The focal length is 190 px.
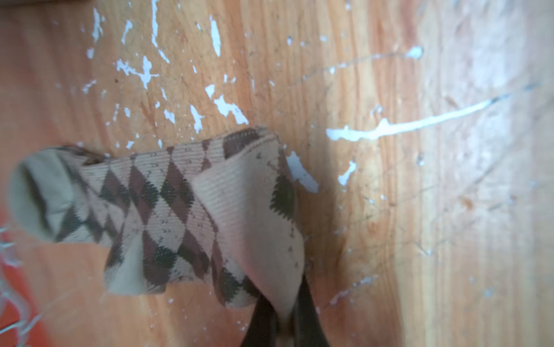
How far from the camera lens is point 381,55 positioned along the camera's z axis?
68mm

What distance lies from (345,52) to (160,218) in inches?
5.60

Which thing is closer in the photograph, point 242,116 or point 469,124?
point 469,124

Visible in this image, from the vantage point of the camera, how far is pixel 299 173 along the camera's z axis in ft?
0.296

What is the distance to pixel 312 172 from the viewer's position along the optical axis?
8.7 cm

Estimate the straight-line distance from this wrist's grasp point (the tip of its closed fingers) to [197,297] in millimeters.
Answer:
91

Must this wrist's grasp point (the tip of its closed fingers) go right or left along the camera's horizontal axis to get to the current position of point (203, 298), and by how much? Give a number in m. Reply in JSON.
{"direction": "left", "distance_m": 0.057}

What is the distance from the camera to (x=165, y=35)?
10.7 cm

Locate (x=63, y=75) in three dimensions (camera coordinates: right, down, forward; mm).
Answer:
(-185, -73, 164)

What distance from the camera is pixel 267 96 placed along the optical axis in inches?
3.50

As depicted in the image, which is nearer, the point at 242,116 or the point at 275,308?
the point at 275,308

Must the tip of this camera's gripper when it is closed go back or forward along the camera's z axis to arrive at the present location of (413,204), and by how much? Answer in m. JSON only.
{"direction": "back", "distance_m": 0.021}

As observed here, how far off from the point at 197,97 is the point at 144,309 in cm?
20.3

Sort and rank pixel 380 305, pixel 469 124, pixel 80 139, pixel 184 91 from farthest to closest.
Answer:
1. pixel 80 139
2. pixel 184 91
3. pixel 380 305
4. pixel 469 124

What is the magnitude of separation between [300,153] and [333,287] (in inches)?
2.50

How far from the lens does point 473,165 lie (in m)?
0.064

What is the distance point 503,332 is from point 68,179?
1.014 ft

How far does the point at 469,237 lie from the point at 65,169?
0.296m

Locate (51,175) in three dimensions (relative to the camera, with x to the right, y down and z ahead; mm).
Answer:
(-228, 8, 192)

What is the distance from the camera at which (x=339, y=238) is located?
0.088 meters

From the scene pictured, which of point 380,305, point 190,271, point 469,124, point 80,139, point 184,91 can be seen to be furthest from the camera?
point 80,139

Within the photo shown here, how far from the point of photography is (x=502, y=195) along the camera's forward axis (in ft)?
0.204

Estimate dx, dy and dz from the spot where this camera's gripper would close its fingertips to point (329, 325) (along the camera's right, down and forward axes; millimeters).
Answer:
(26, 25, 6)

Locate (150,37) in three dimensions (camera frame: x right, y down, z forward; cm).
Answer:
(-7.6, -7.1, 11.3)

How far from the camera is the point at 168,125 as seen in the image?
12.1 cm

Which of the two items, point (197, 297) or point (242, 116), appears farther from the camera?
point (197, 297)

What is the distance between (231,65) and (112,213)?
15.6 cm
